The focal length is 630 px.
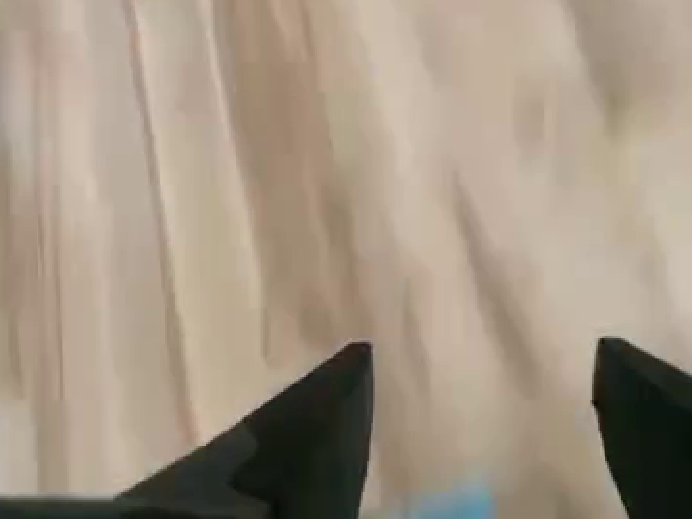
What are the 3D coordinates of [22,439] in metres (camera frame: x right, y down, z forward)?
(-0.173, 0.097, 0.359)

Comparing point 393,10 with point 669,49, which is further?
point 393,10

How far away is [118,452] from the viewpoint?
327 millimetres

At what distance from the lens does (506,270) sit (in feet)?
0.821

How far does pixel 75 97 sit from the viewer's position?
1.265ft

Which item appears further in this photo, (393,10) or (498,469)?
(393,10)

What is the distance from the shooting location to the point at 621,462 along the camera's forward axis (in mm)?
89

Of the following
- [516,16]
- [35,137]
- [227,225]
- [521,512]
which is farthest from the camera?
[35,137]

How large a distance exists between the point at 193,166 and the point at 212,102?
0.035m

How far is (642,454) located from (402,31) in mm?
248

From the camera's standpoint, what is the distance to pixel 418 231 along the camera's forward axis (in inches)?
10.68

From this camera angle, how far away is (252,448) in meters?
0.069

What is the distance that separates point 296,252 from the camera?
0.298 meters

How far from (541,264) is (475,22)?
115mm

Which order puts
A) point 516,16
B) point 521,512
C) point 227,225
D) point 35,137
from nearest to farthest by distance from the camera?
point 521,512, point 516,16, point 227,225, point 35,137

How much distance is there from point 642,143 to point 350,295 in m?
0.138

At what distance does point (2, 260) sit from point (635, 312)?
0.351 meters

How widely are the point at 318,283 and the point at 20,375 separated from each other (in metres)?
0.191

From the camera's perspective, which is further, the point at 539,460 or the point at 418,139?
the point at 418,139

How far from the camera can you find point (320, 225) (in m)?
0.295

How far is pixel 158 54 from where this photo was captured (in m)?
0.360

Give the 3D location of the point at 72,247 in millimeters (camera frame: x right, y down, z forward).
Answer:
(-150, -7, 366)

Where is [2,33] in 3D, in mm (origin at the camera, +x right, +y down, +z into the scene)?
(-218, -145, 427)
